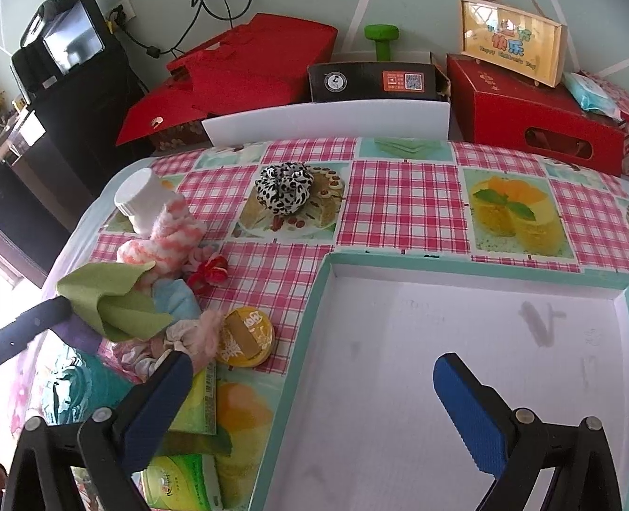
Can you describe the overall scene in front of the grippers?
Two dark gripper jaws reach over a table covered with a pink checked cloth printed with food pictures. A mostly empty white tray with a teal rim sits at the lower right, while a pile of fabric items, packets and a white bottle is gathered on the left. Red boxes and bags line the back by the wall.
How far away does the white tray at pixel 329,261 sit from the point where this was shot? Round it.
roughly 0.22 m
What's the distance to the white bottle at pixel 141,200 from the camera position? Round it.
roughly 0.22 m
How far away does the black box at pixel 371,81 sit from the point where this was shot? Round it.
roughly 0.34 m
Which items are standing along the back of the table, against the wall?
Red bag, black box, red box, wooden box, green dumbbell-shaped object
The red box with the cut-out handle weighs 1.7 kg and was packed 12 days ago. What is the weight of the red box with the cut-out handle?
1.7 kg
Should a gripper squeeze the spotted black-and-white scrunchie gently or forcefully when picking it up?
Gently
